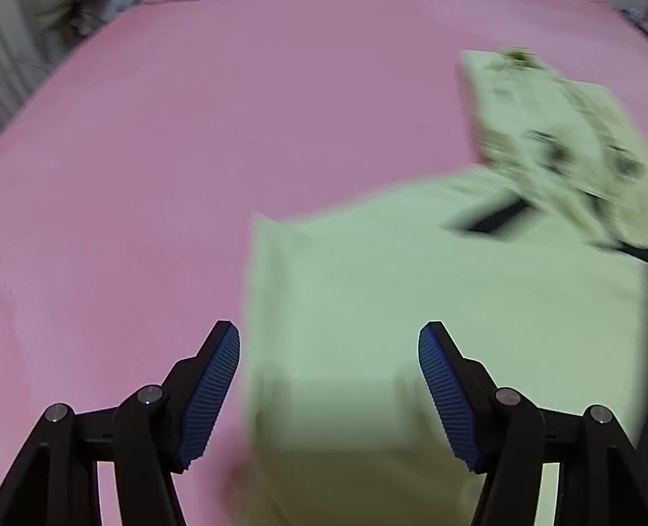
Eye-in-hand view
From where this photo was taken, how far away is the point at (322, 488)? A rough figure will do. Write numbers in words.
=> Fifteen centimetres
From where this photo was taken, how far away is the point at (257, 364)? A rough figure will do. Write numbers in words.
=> Nineteen centimetres
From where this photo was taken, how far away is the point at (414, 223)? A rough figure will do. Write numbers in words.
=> Twenty-four centimetres
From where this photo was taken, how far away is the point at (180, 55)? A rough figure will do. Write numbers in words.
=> Forty-seven centimetres
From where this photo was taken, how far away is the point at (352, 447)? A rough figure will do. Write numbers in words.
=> Sixteen centimetres
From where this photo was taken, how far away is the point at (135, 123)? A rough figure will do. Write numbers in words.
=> Thirty-seven centimetres
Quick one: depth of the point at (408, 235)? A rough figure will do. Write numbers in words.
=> Twenty-four centimetres
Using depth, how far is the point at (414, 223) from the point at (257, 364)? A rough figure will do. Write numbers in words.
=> Fourteen centimetres
